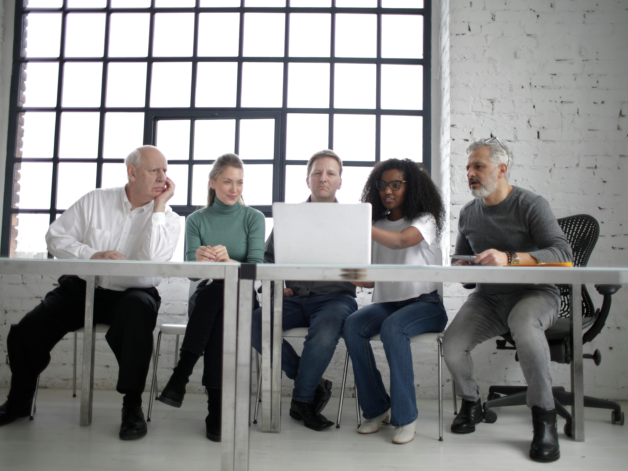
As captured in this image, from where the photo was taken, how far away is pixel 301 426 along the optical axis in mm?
2125

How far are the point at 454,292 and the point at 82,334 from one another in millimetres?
2305

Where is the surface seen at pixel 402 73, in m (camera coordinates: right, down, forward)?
(0.59, -1.09, 3.26)

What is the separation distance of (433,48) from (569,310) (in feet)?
6.26

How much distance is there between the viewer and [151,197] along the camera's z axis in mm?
2371

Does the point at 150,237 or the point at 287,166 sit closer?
the point at 150,237

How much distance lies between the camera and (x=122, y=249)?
228 cm

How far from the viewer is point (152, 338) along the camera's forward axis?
1983 mm

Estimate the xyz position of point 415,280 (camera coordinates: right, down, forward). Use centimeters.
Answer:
(27, 12, 130)

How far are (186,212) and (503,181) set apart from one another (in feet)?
6.41

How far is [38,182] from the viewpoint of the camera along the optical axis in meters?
3.28

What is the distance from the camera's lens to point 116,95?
3297 mm

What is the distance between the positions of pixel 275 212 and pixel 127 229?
1078 mm

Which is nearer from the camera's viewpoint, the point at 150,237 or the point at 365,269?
the point at 365,269

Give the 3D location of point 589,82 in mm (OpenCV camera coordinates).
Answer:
(1628, -902, 2858)

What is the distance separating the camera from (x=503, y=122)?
2872 mm

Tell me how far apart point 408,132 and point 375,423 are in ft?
6.33

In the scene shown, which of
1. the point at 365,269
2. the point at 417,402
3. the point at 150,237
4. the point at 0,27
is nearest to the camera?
the point at 365,269

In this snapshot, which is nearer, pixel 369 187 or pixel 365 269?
pixel 365 269

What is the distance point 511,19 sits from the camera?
115 inches

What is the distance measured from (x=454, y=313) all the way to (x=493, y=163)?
1.01m

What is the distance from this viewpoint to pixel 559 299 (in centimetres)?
215

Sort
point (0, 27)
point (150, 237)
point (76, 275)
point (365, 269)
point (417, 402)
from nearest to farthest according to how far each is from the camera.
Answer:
1. point (365, 269)
2. point (76, 275)
3. point (150, 237)
4. point (417, 402)
5. point (0, 27)
